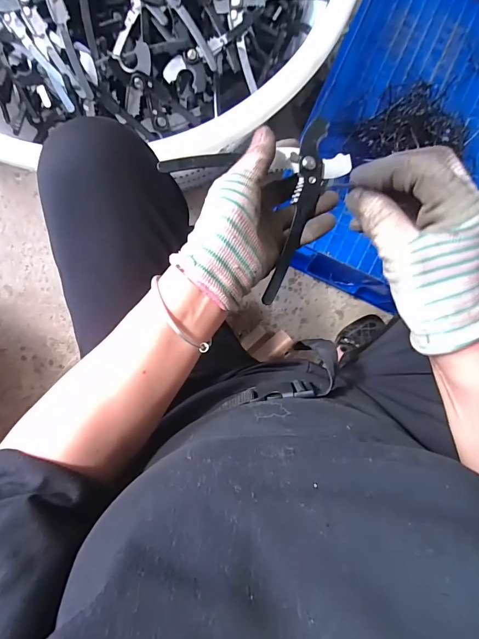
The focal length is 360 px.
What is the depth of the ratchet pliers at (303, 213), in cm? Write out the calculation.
Edges: (159, 163), (270, 304)
Actual span across the line of sight ≈ 15.5 cm
Apparent span = √((270 − 159)² + (304 − 163)²) = 179 px
Depth = focal length × actual span / apparent span = 360 × 15.5 / 179 = 31.2 cm
